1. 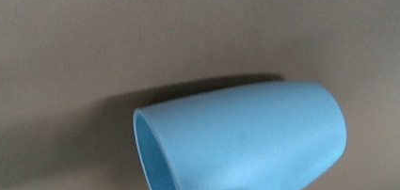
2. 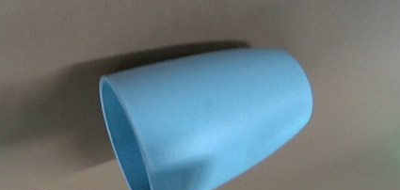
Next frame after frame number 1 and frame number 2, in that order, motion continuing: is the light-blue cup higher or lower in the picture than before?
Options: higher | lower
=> higher
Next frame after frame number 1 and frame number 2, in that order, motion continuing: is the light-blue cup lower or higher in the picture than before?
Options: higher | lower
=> higher
